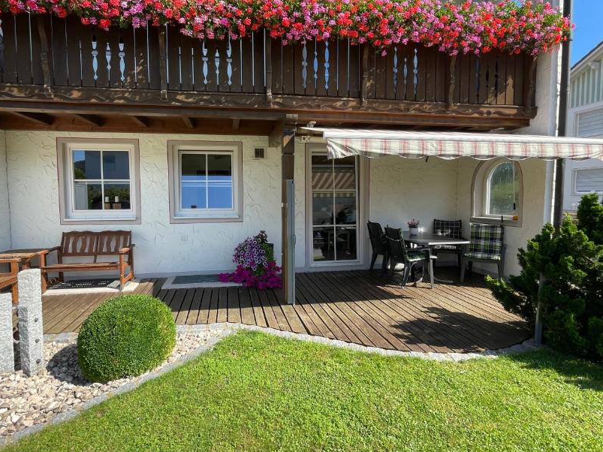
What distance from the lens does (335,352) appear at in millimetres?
3491

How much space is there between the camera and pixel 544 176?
5.79m

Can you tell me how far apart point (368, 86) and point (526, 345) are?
4.01 metres

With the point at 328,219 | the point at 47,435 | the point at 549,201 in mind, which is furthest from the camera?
the point at 328,219

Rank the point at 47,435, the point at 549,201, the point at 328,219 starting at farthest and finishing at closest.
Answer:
the point at 328,219, the point at 549,201, the point at 47,435

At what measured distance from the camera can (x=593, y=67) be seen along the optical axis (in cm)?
1232

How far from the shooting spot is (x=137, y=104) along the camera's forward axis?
172 inches

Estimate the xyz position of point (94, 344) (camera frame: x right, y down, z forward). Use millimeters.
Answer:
(-1825, 1040, 2744)

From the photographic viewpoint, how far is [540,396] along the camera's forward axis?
293 cm

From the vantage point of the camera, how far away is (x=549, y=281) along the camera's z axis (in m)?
3.85

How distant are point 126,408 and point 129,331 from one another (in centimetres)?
62

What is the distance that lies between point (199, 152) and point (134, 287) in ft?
9.34

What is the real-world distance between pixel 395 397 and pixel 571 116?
15002 millimetres

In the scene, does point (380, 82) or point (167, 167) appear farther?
point (167, 167)

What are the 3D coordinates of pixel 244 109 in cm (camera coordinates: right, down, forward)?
(-87, -175, 472)

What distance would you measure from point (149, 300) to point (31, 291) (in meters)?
1.07

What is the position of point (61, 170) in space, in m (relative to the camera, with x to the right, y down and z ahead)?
(-4.52, -1.05, 5.70)

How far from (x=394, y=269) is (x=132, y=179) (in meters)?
5.39

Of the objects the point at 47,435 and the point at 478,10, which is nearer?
the point at 47,435

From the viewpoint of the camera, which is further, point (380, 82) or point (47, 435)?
point (380, 82)

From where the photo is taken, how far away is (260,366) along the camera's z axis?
317 centimetres

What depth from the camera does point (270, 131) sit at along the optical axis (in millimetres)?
6310

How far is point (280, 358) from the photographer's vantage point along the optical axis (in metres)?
3.34
